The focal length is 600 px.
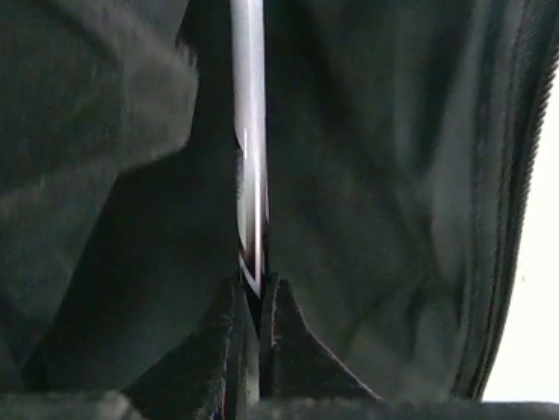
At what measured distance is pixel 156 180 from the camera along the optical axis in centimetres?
18.3

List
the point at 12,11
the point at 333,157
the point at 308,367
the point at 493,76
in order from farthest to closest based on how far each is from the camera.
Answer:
the point at 333,157 → the point at 493,76 → the point at 308,367 → the point at 12,11

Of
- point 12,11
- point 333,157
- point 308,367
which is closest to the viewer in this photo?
point 12,11

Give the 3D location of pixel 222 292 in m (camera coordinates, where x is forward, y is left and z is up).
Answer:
(0.134, 0.013, -0.019)

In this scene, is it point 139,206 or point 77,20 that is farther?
point 139,206

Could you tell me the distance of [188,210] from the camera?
0.185 m

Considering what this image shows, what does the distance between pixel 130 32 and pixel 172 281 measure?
0.135 meters

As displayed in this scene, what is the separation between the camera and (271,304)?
0.124 metres

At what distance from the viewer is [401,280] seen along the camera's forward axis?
187 millimetres

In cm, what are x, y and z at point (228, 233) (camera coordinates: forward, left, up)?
(18.5, 1.6, -0.7)

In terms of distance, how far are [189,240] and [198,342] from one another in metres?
0.087

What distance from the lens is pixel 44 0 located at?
0.170ft

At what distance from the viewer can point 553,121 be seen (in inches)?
6.64

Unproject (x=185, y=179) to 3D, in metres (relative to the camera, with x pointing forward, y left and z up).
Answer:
(0.183, 0.029, 0.009)

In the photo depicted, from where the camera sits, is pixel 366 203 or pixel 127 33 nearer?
pixel 127 33

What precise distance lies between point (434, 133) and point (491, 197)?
2.4 centimetres

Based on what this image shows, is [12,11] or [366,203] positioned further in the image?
[366,203]

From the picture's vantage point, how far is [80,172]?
0.225ft

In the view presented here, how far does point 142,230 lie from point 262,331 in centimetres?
8.9

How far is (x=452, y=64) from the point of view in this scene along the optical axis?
0.534 feet

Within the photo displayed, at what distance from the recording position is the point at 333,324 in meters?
0.190

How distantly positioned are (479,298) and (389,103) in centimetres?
6.4
